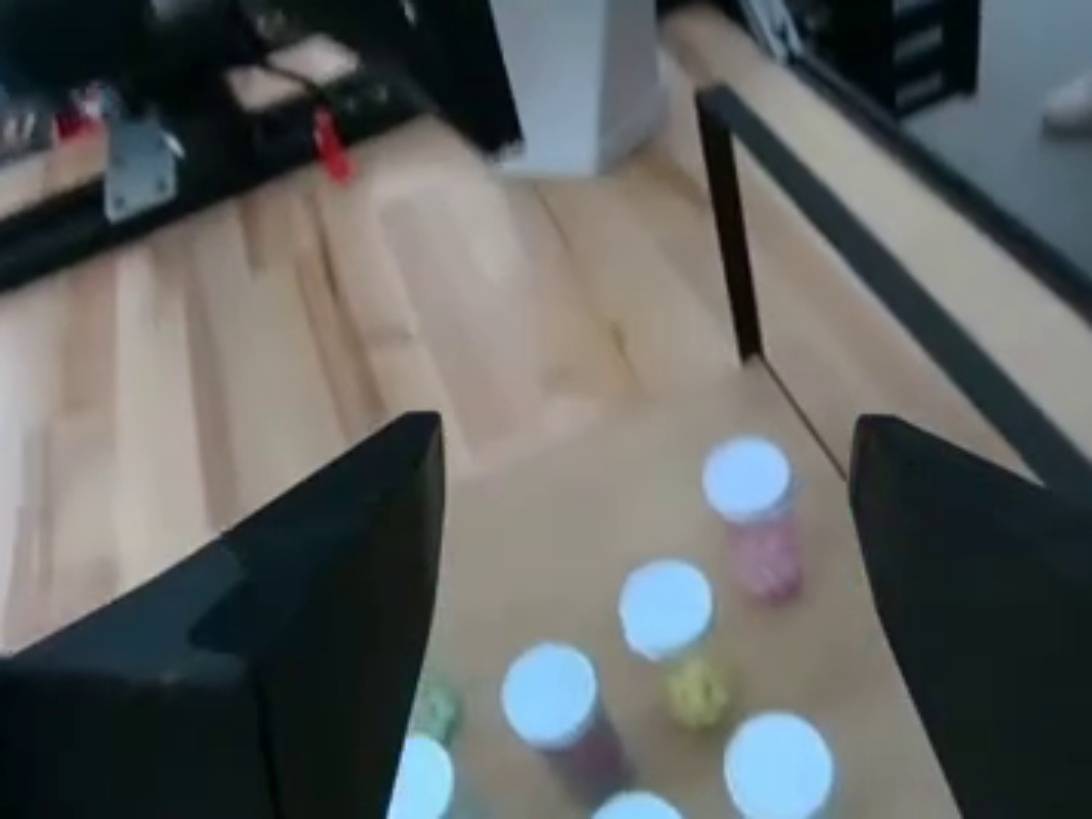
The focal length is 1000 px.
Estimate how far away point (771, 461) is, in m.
0.30
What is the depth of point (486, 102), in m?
0.27
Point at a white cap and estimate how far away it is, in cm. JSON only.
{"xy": [774, 759], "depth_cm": 24.1}
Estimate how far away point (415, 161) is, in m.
0.66
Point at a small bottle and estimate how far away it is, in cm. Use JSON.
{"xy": [746, 470], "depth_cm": 30.3}
